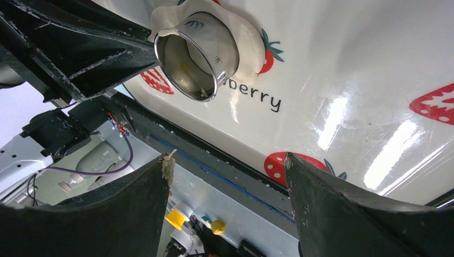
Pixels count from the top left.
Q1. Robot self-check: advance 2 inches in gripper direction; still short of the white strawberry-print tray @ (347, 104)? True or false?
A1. False

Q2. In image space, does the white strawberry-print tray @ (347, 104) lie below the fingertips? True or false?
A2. False

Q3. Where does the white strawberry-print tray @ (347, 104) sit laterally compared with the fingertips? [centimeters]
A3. 8.0 to the right

